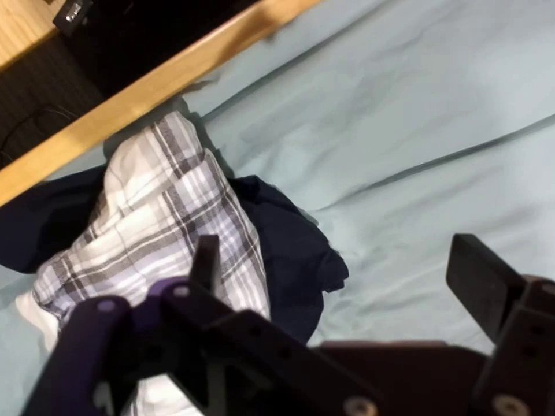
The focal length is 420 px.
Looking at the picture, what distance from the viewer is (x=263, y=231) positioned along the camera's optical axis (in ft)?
1.396

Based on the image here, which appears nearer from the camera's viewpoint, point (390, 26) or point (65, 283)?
point (65, 283)

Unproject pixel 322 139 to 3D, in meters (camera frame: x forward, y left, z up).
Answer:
(0.442, -0.046, 0.071)

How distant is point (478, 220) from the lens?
492 mm

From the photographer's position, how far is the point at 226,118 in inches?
16.66

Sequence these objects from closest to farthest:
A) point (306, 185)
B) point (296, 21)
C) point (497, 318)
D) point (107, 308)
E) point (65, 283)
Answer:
point (107, 308)
point (497, 318)
point (65, 283)
point (296, 21)
point (306, 185)

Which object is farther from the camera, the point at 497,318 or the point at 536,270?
the point at 536,270

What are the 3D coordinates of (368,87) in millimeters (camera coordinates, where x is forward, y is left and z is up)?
(429, -90, 120)

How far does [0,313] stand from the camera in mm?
471

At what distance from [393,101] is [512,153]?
14.8 cm

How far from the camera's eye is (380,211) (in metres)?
0.478

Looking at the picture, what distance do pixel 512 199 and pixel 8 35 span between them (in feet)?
1.758

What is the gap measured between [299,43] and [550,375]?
0.377 meters

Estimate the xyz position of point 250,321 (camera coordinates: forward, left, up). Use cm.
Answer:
(9.5, 0.6, -2.5)

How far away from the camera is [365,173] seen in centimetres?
46.1

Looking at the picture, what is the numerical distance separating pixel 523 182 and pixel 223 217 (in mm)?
348

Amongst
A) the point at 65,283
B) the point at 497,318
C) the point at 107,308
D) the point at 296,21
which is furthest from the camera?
the point at 296,21

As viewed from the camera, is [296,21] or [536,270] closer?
[296,21]

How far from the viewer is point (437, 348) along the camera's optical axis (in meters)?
0.099

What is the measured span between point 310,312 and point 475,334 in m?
0.262

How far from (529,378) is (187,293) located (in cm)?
7.8

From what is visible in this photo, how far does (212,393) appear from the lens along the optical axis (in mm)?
98

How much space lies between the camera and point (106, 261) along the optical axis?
0.342 meters
